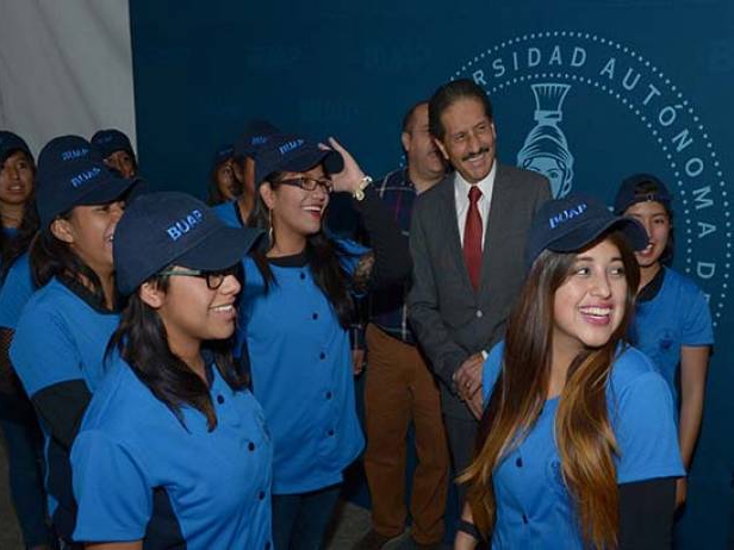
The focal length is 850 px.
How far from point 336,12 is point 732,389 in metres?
2.25

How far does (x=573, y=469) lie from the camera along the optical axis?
1598 millimetres

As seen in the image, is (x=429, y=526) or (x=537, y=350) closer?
(x=537, y=350)

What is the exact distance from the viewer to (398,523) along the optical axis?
3.73 metres

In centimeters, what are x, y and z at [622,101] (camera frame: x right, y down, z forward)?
(91, -62, 303)

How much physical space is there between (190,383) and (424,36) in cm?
224

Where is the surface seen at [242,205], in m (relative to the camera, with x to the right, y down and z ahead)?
(-0.47, -0.26, 3.17)

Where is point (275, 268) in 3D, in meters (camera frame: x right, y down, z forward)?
(-0.28, -0.02, 2.60)

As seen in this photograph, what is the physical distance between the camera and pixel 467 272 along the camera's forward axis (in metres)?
2.82

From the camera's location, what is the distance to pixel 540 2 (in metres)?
3.15

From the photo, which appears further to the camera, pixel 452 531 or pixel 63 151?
pixel 452 531

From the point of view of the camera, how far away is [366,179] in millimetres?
2617

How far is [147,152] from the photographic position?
4740 millimetres

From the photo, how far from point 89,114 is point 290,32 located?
1.62 m

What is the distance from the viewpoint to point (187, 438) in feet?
5.45

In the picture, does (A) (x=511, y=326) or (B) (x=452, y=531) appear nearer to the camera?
(A) (x=511, y=326)

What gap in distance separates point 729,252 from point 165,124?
300 cm

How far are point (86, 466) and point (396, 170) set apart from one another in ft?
7.54

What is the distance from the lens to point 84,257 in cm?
225

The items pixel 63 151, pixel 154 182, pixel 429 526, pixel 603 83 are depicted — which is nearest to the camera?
pixel 63 151

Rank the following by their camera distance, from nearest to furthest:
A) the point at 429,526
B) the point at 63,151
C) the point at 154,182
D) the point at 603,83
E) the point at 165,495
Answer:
the point at 165,495
the point at 63,151
the point at 603,83
the point at 429,526
the point at 154,182

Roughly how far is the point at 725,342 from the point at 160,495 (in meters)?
2.12

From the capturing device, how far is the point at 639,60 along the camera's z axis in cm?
296
